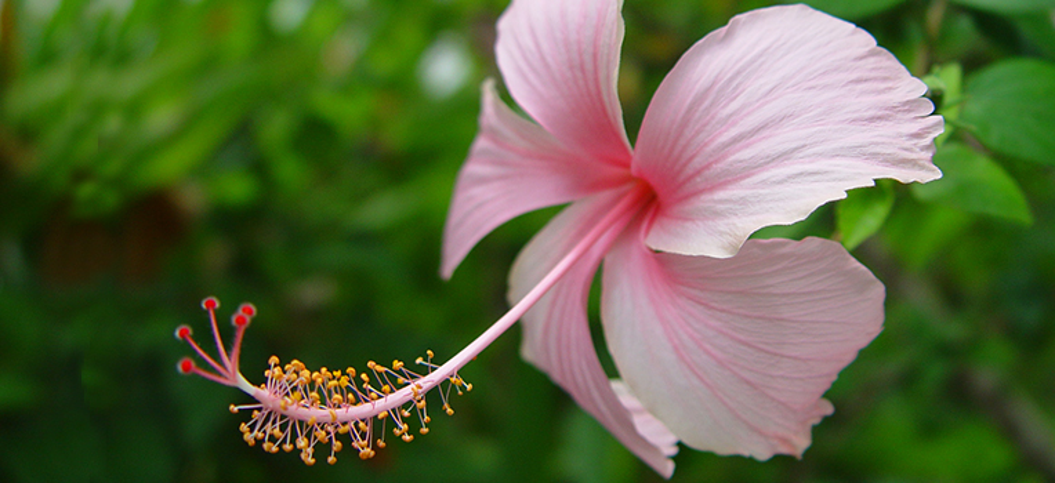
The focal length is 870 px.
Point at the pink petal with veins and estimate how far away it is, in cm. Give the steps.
Pixel: (572, 323)
Opposite edges: (550, 221), (663, 475)
Size in pixels = sqrt((663 - 550)^2 + (475 - 221)^2) = 278 px
Physical size ≈ 5.3 cm
Depth = focal length * physical size / size in pixels = 870 * 5.3 / 278 = 16.6 cm
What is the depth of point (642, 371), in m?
0.146
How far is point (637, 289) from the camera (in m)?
0.152
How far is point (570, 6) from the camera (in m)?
0.146
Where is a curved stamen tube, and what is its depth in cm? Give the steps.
Pixel: (379, 395)
Opposite edges: (242, 428), (648, 200)
Size in pixels = sqrt((648 - 242)^2 + (428 - 200)^2) = 466 px
Physical size ≈ 7.7 cm
Depth = focal length * physical size / size in pixels = 870 * 7.7 / 466 = 14.4 cm
